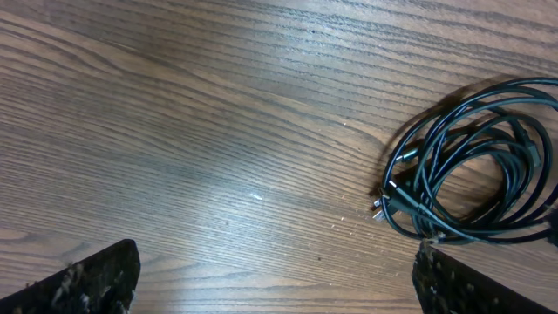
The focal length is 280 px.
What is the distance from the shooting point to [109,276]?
79mm

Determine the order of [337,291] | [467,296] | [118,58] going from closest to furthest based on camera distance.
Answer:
[467,296], [118,58], [337,291]

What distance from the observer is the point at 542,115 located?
0.228 metres

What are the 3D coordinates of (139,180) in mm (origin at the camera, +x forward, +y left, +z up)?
(216, 108, -18)

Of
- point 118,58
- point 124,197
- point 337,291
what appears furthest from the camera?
point 337,291

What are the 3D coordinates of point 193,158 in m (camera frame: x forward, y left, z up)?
(0.213, 0.065, -0.001)

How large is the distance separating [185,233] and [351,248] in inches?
5.98

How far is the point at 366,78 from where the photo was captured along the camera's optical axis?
201mm

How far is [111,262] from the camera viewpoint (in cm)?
8.0

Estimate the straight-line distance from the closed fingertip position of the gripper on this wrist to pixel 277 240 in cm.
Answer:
16.3

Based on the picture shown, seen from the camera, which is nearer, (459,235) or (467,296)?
(467,296)

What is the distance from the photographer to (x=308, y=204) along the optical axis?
0.790 ft

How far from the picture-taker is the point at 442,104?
0.705 feet

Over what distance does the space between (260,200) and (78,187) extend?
139 mm

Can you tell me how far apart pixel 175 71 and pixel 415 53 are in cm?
16.5

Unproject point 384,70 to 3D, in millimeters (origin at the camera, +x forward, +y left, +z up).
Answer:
(200, -74, 62)

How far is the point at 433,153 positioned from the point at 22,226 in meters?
0.330

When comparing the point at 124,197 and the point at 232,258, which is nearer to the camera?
the point at 124,197

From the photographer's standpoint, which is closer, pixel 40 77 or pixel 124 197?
pixel 40 77

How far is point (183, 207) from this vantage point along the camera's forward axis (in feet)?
0.754

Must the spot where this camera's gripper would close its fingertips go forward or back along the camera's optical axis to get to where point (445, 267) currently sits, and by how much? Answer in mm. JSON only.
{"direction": "back", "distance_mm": 17}

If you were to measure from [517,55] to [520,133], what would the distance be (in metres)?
0.063

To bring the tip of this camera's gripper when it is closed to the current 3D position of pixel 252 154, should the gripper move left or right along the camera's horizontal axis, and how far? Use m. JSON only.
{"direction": "left", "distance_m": 0.020}

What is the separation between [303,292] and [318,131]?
172mm

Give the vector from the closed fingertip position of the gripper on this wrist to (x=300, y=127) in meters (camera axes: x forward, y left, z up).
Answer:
(0.116, -0.016, 0.056)

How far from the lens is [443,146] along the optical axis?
228 mm

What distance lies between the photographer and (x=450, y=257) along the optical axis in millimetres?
81
